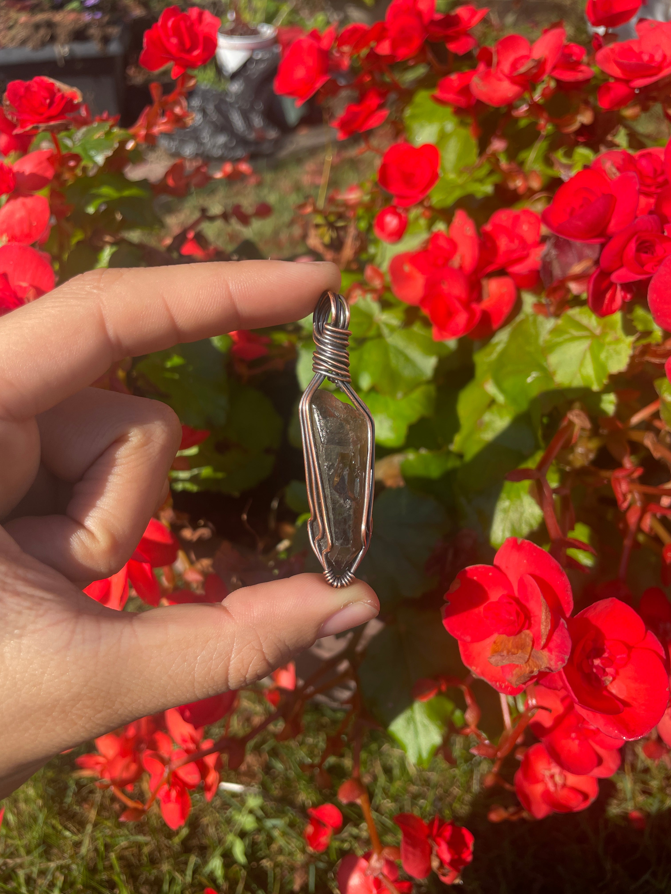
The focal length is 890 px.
Can you estimate how wide the coiled wire bail actually is in inches? Leave out the unit.
=> 0.3
I need the length of the translucent crystal point. Answer in inches. Leave out the unit.
=> 1.5
From the image, estimate how long the wire wrapped pendant really is. Answer in inches. Leave out the unit.
=> 2.5
Tell me if the wire wrapped pendant is wider than 1 in.
=> no
How much does the coiled wire bail measure along its longest side in inches? Leave out the unit.
=> 0.8
how far away is the wire wrapped pendant from the camera in this shot
Answer in inches. Leave out the unit.
=> 7.5
